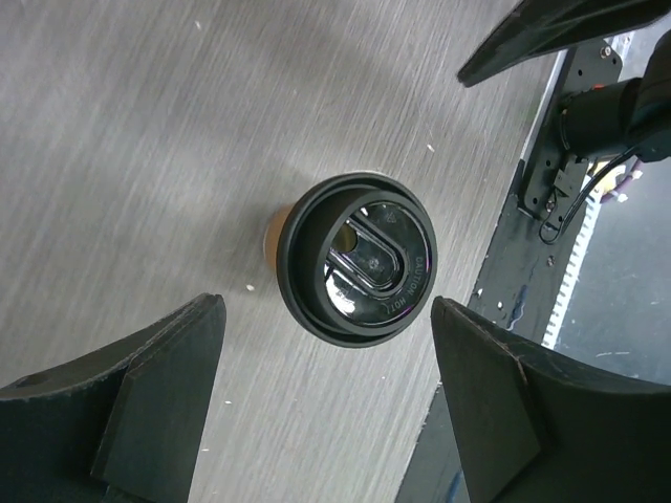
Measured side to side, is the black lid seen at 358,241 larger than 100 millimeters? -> no
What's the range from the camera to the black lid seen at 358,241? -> 19.7 centimeters.
